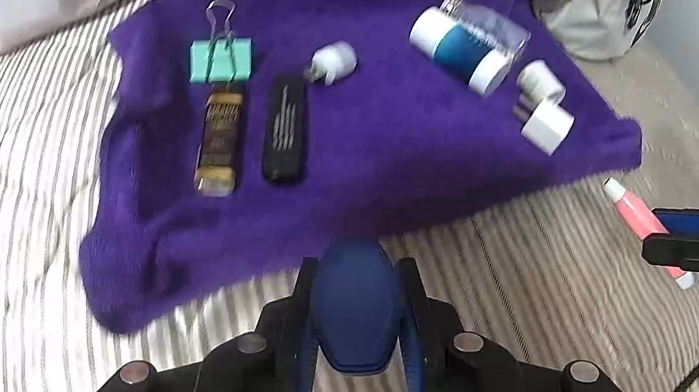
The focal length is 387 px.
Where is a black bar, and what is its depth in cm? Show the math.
Position in the image: (287, 136)
Opposite edges: (266, 125), (308, 129)
Size in the image = √((308 - 266)² + (129 - 125)²) = 42 px
Physical size ≈ 2.5 cm
Distance from the camera = focal length × physical size / size in the image = 387 × 2.5 / 42 = 23.0 cm
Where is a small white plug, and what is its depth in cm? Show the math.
Position in the image: (332, 61)
Opposite edges: (307, 75), (355, 51)
Size in the image = √((355 - 307)² + (75 - 51)²) = 54 px
Physical size ≈ 3.7 cm
Distance from the camera = focal length × physical size / size in the image = 387 × 3.7 / 54 = 26.5 cm
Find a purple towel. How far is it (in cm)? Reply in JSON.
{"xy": [396, 174], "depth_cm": 22.9}
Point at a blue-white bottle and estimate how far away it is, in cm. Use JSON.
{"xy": [460, 46], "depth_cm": 26.7}
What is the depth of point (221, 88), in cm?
23.3
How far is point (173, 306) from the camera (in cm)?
16.6
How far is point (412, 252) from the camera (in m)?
0.21
